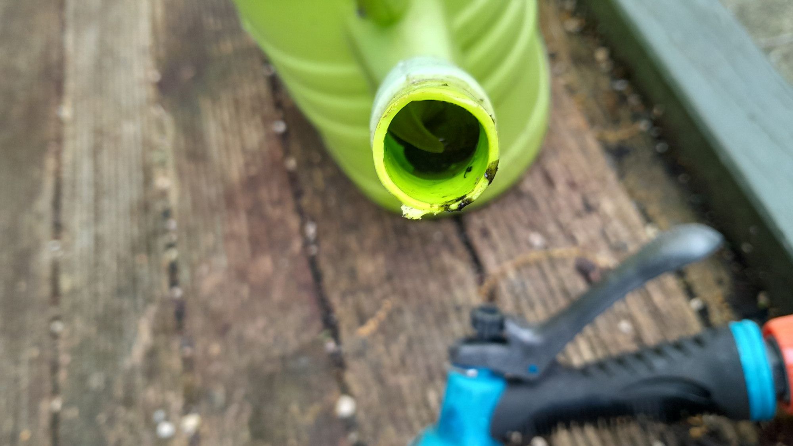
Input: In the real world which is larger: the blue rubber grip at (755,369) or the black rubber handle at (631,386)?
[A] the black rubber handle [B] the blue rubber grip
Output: A
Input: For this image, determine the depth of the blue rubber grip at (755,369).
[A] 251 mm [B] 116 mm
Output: A
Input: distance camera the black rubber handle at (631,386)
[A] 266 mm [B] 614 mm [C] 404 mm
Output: A
